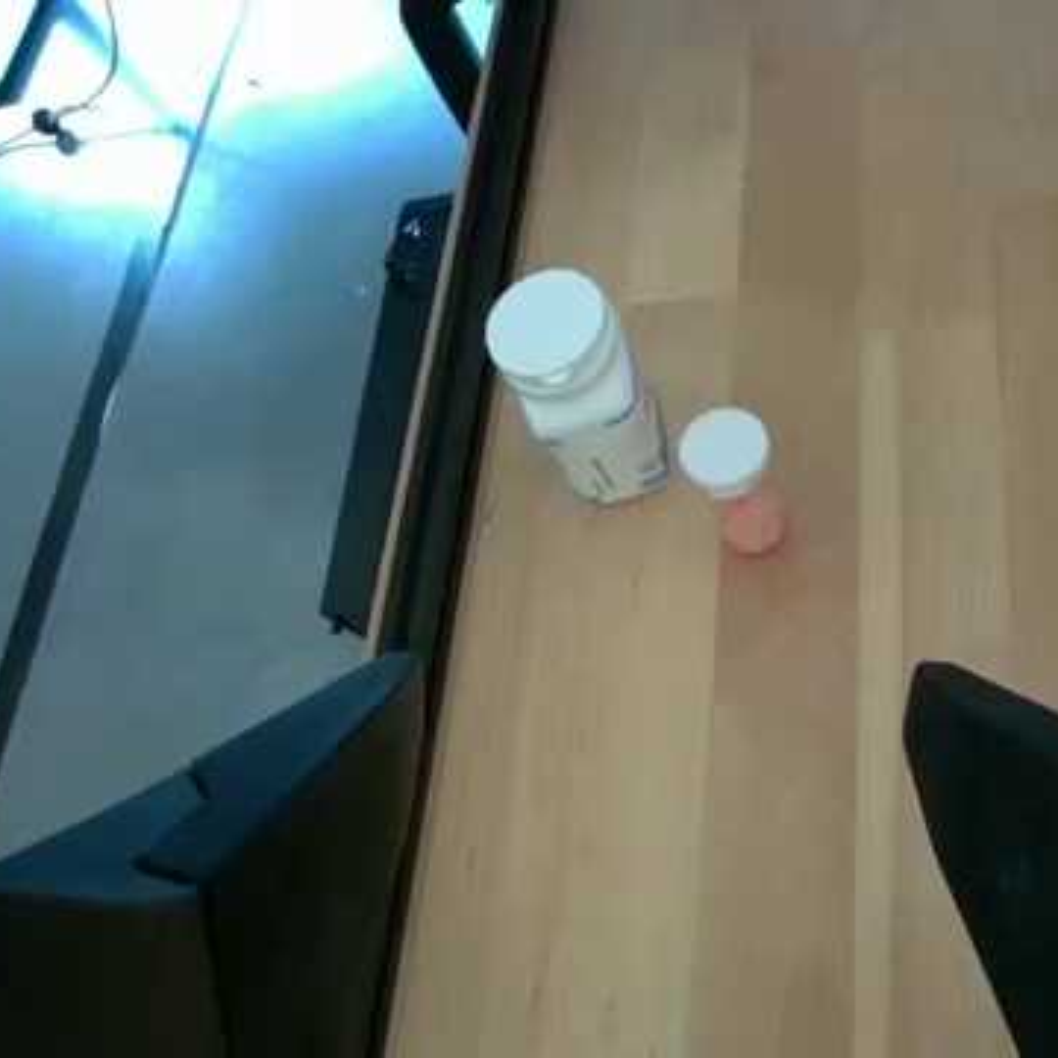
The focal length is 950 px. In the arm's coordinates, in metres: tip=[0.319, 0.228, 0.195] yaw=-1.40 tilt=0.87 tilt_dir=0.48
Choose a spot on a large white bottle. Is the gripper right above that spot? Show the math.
Large white bottle: at (574, 389)
Spot straight below the gripper: (851, 890)
Offset right in the picture ≈ -0.058 m
Offset up in the picture ≈ 0.141 m
Picture right, in the arm's axes = (cos(yaw), sin(yaw)) = (cos(-1.40), sin(-1.40)) = (0.170, -0.985)
Picture up, in the arm's axes = (-sin(yaw), cos(yaw)) = (0.985, 0.170)
Move = offset right × picture right + offset up × picture up = -0.058 × (0.170, -0.985) + 0.141 × (0.985, 0.170) = (0.129, 0.081) m
Goal = tip + move = (0.319, 0.228) + (0.129, 0.081) = (0.448, 0.309) m
Distance to move = √(0.129² + 0.081²) = 0.152 m
Lined up (within 0.02 m)? 0.152 ≥ 0.02, so no
